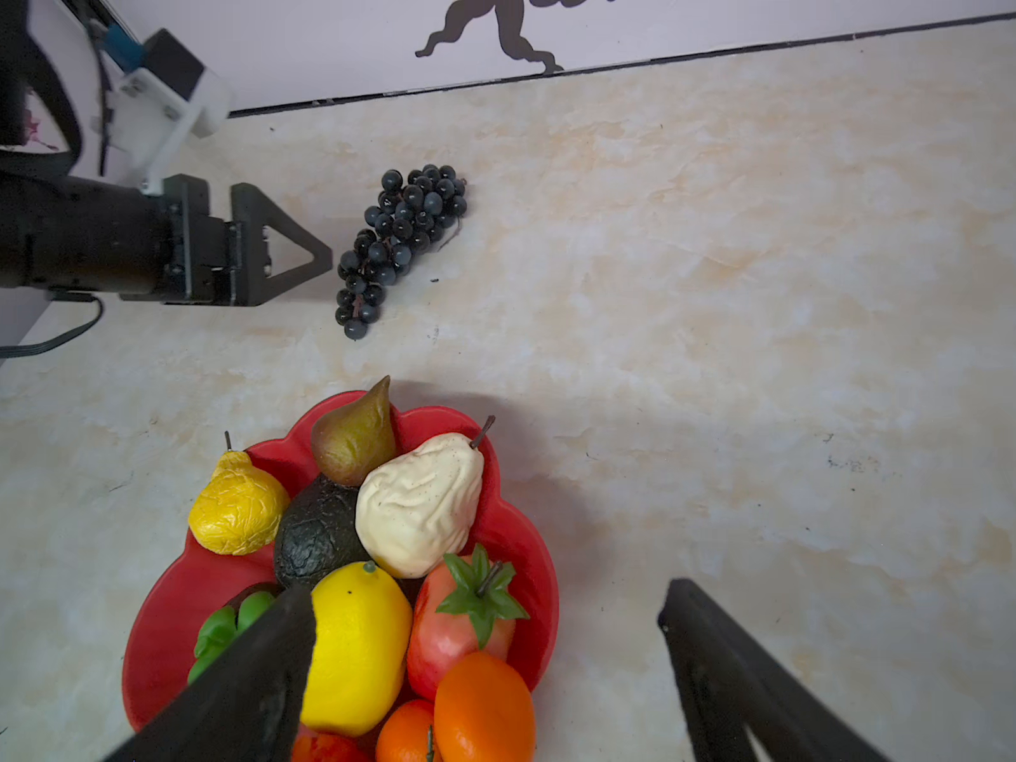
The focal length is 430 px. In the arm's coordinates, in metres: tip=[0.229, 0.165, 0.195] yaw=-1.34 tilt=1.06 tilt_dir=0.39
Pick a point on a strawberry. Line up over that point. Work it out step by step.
Strawberry: at (456, 628)
Going straight down, the gripper lands at: (576, 646)
Gap right in the image ~ -0.049 m
Gap up in the image ~ 0.004 m
Image right, in the arm's axes = (cos(yaw), sin(yaw)) = (cos(-1.34), sin(-1.34)) = (0.229, -0.973)
Image up, in the arm's axes = (-sin(yaw), cos(yaw)) = (0.973, 0.229)
Move = gap right * image right + gap up * image up = -0.049 * (0.229, -0.973) + 0.004 * (0.973, 0.229) = (-0.007, 0.049) m
Goal = tip + move = (0.229, 0.165) + (-0.007, 0.049) = (0.222, 0.214) m
Length of the move = sqrt((-0.007)**2 + 0.049**2) = 0.049 m
Already lined up (within 0.02 m)? 0.049 >= 0.02, so no
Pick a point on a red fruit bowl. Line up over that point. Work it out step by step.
Red fruit bowl: at (159, 628)
Going straight down, the gripper lands at: (576, 646)
Gap right in the image ~ -0.247 m
Gap up in the image ~ 0.005 m
Image right, in the arm's axes = (cos(yaw), sin(yaw)) = (cos(-1.34), sin(-1.34)) = (0.229, -0.973)
Image up, in the arm's axes = (-sin(yaw), cos(yaw)) = (0.973, 0.229)
Move = gap right * image right + gap up * image up = -0.247 * (0.229, -0.973) + 0.005 * (0.973, 0.229) = (-0.052, 0.241) m
Goal = tip + move = (0.229, 0.165) + (-0.052, 0.241) = (0.177, 0.406) m
Length of the move = sqrt((-0.052)**2 + 0.241**2) = 0.247 m
Already lined up (within 0.02 m)? 0.247 >= 0.02, so no
